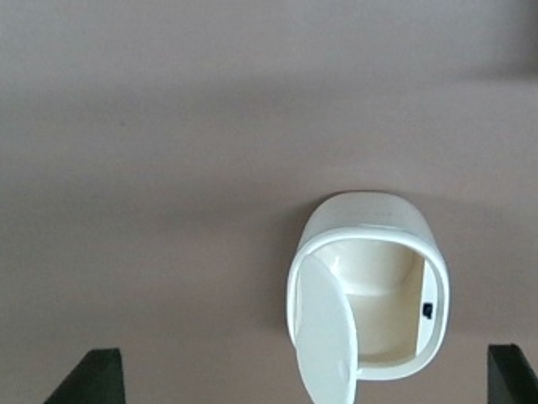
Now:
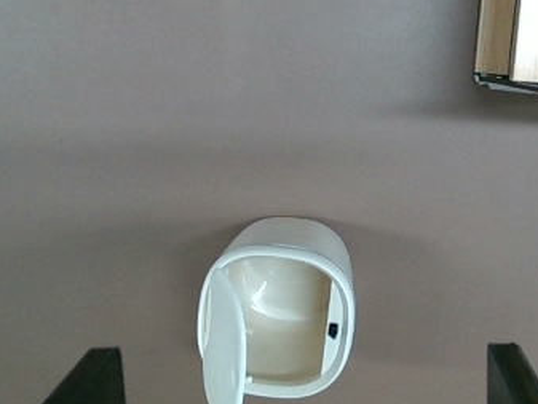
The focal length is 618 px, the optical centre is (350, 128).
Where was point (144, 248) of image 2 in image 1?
[215, 229]
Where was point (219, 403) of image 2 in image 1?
[323, 393]
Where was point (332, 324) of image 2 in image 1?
[427, 304]
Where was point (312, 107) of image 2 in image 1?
[383, 76]
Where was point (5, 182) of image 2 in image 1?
[68, 170]
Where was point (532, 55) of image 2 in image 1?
out of view
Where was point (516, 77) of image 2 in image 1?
out of view
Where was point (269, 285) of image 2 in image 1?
[347, 261]
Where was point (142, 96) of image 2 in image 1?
[204, 74]
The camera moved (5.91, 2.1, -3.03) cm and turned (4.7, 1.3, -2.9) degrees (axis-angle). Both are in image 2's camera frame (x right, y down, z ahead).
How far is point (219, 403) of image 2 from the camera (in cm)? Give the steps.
Same point in image 1: (323, 393)
Lens distortion: small
Corrected for the turn = (323, 393) rotated by (-4.7, -1.3, 2.9) degrees = (292, 454)
Parallax in x = 292 - 219 = 73 px
Pixels from centre = 292 - 350 = -58 px
Depth = (focal length × move right - pixels from centre × move ahead) / parallax = (618 × 5.91 - (-58) × (-3.03)) / 73 = (3652.38 - 175.74) / 73 = 3476.64 / 73 = 47.6 cm
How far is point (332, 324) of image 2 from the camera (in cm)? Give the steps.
Same point in image 1: (427, 304)
Lens distortion: small
Corrected for the turn = (427, 304) rotated by (-4.7, -1.3, 2.9) degrees = (404, 363)
Parallax in x = 404 - 332 = 72 px
Pixels from centre = 404 - 350 = 54 px
Depth = (focal length × move right - pixels from centre × move ahead) / parallax = (618 × 5.91 - 54 × (-3.03)) / 72 = (3652.38 - (-163.62)) / 72 = 3816 / 72 = 53.0 cm
